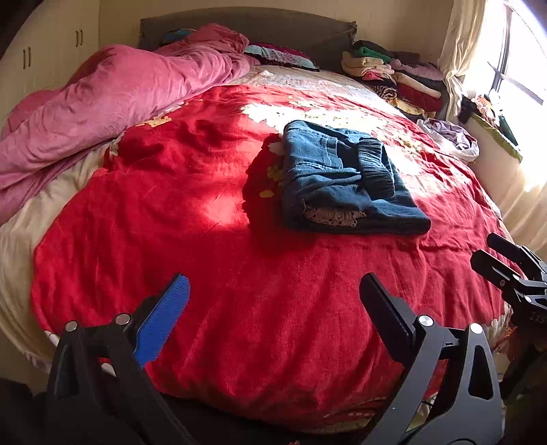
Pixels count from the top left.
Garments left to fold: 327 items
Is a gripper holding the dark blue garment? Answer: No, the dark blue garment is lying out of the grippers' grasp.
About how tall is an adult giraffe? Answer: An adult giraffe is usually about 4.5 to 5.5 metres tall.
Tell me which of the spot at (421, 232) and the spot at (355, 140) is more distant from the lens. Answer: The spot at (355, 140).
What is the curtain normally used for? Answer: Covering a window
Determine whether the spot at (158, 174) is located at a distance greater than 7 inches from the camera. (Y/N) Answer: Y.
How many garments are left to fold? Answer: 327 items
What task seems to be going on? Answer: Folding laundry
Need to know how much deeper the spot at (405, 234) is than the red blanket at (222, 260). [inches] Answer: 1.6 inches.
